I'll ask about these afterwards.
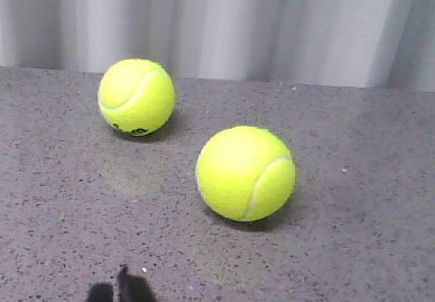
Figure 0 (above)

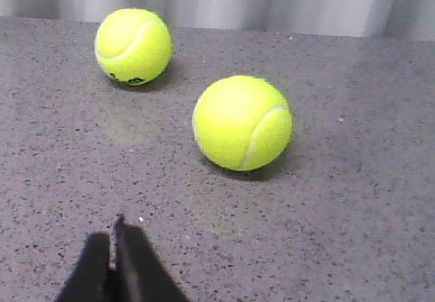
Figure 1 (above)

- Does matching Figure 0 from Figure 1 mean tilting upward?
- yes
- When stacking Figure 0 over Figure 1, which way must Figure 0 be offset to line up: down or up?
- up
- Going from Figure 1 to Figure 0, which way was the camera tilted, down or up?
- up
